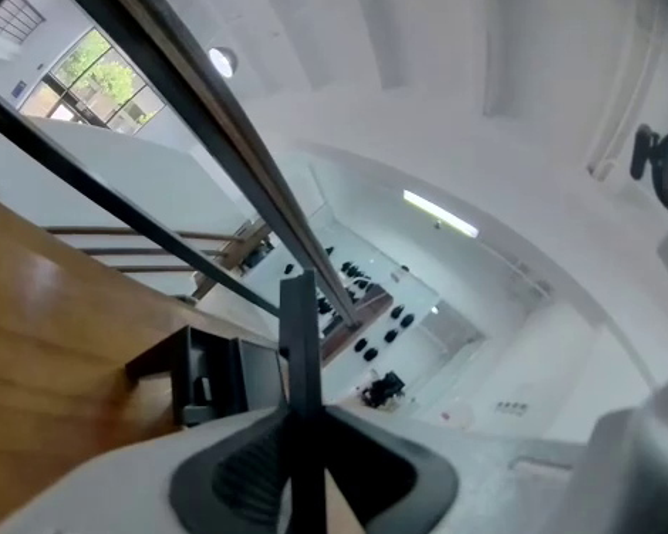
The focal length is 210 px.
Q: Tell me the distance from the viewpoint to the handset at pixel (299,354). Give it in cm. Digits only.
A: 10.5
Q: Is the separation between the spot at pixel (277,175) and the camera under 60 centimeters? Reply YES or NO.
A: YES
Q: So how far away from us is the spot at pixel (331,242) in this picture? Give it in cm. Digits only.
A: 436.8
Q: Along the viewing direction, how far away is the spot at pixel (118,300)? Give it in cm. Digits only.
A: 17.7
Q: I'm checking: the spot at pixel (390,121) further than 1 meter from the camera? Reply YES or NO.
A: YES
